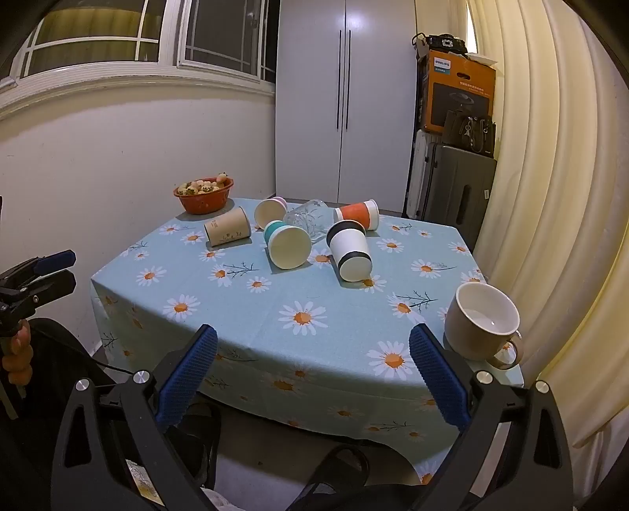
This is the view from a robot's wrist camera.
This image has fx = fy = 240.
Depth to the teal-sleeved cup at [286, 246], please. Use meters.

The camera's distance to the teal-sleeved cup at [286, 246] comes out to 0.399 metres.

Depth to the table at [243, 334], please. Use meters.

The camera's distance to the table at [243, 334] comes out to 0.291 metres.

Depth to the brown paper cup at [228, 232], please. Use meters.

The camera's distance to the brown paper cup at [228, 232] comes out to 0.466 metres.

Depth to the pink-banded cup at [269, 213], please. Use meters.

The camera's distance to the pink-banded cup at [269, 213] comes out to 0.522 metres.

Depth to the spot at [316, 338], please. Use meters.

The camera's distance to the spot at [316, 338] comes out to 0.291 metres.

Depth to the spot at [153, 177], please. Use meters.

The camera's distance to the spot at [153, 177] comes out to 0.751 metres.

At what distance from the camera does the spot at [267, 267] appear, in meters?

As far as I can tell, the spot at [267, 267] is 0.423 metres from the camera.

